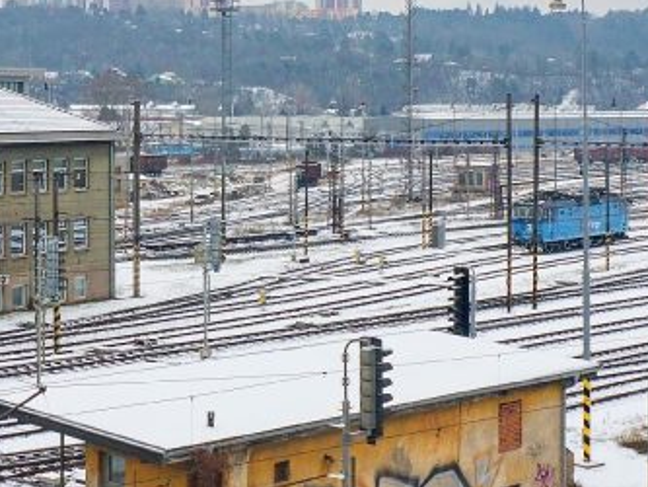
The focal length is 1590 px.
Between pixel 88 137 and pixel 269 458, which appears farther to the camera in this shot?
pixel 88 137

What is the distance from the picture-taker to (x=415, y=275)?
67.3 meters

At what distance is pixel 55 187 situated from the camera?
57.3 meters

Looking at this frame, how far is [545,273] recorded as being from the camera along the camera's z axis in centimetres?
6900

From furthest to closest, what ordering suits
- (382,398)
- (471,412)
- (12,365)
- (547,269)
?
(547,269) → (12,365) → (471,412) → (382,398)

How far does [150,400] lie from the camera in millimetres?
25570

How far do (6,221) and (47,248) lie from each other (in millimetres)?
13242

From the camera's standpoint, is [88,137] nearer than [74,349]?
No

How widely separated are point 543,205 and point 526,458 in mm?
51629

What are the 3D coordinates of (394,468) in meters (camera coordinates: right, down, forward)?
(1.10, 3.61, 25.90)

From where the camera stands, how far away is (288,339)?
164ft

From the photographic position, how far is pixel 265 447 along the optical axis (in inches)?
932

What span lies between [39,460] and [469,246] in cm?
4905

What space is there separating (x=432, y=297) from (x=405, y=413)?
3535 cm

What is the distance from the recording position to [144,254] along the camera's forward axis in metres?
77.2

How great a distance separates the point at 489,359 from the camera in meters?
29.6

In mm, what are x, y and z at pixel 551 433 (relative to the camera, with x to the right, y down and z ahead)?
(4040, 3409, 29371)

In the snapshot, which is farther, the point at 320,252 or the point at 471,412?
the point at 320,252

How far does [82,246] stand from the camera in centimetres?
5969

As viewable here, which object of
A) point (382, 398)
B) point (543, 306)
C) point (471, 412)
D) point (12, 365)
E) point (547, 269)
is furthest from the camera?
point (547, 269)

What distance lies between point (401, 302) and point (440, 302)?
1402mm

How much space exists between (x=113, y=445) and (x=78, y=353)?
25.1m

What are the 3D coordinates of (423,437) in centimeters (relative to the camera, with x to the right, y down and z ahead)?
(159, 316, 2642)
